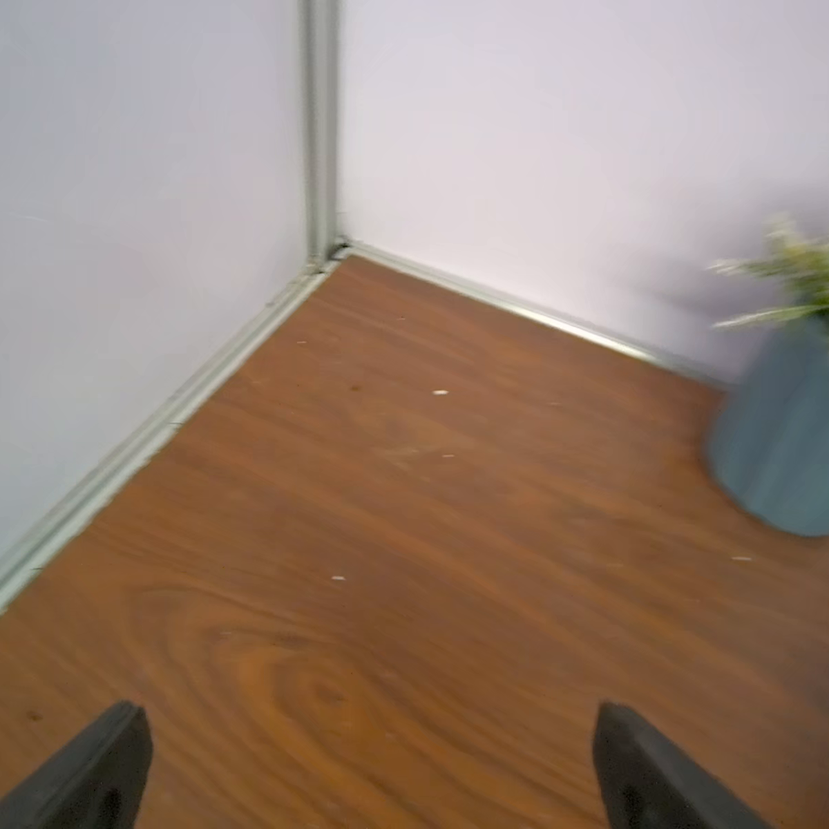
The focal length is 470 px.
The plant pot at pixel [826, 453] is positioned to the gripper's right.
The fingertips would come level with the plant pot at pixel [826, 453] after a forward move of 17.7 cm.
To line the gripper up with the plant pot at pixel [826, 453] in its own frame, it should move 27.1 cm to the right and 4.1 cm down.
